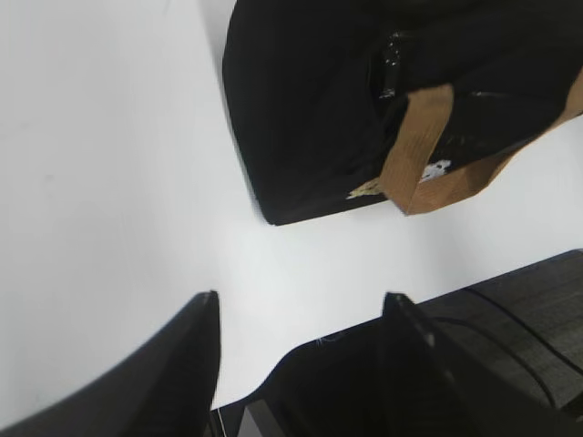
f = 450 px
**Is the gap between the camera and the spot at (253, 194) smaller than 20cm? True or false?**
False

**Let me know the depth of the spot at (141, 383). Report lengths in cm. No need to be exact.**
7cm

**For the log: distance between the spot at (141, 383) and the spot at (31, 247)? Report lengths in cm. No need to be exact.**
34cm

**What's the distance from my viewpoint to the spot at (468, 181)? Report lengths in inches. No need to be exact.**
13in

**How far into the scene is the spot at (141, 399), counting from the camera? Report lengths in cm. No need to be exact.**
7cm

